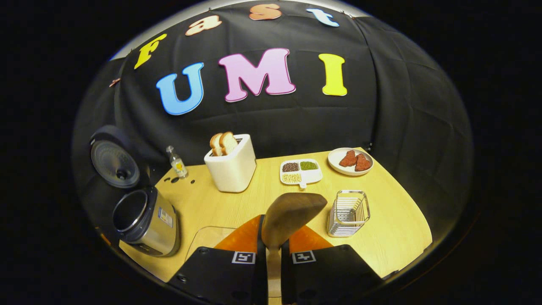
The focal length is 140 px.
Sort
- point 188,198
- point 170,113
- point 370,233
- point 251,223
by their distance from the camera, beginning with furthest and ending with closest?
point 170,113 → point 188,198 → point 370,233 → point 251,223

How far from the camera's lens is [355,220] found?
0.258 m

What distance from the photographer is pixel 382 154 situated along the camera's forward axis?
28.26 inches

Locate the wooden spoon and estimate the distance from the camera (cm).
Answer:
(292, 216), 6.6 cm

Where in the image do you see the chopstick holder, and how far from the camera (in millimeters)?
(348, 212), 292 millimeters

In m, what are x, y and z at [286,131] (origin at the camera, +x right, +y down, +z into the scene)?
(0.072, -0.145, 0.700)

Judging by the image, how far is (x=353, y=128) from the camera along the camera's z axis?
731 mm

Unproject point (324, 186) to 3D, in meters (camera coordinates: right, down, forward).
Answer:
(0.177, 0.118, 0.426)

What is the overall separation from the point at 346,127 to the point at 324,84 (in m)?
0.319

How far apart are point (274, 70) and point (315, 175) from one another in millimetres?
573

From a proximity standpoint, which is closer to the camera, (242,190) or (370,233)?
(370,233)

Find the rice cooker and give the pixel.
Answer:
(146, 220)

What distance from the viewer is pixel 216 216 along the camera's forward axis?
14.25 inches

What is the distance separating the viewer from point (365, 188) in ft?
1.191

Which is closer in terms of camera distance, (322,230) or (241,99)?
(322,230)

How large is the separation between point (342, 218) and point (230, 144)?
42.9 centimetres

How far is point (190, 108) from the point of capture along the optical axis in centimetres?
57.3

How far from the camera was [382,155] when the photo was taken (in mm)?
709

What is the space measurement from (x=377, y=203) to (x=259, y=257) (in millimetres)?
408

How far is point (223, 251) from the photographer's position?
5.9cm
